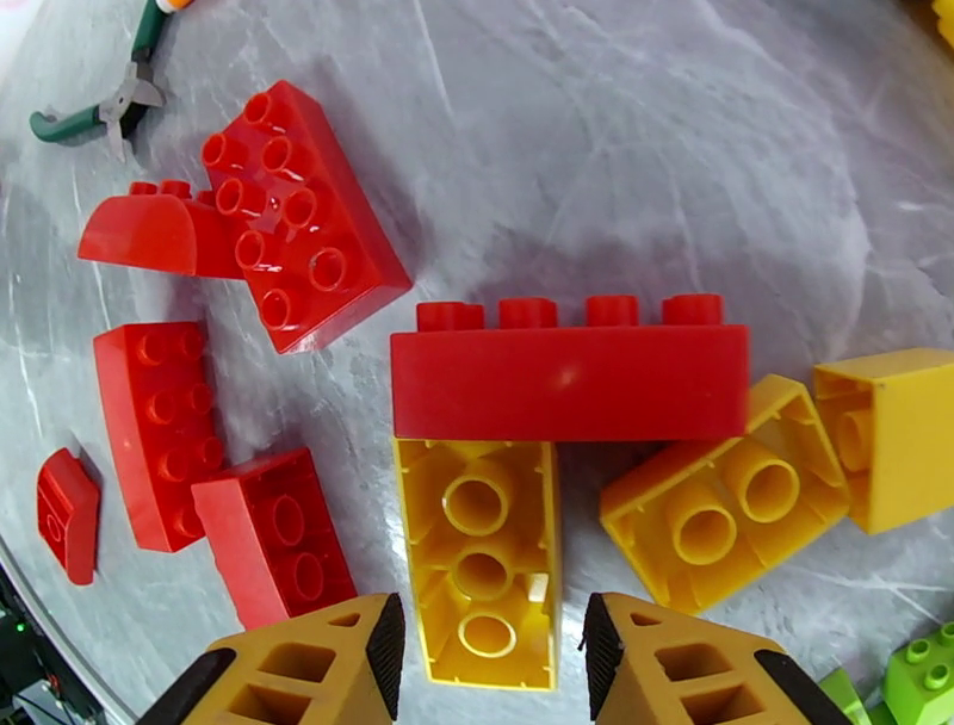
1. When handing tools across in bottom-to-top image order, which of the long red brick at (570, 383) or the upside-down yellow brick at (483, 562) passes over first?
the upside-down yellow brick
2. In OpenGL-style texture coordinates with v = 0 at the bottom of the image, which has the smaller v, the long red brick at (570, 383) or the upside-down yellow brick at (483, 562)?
the upside-down yellow brick
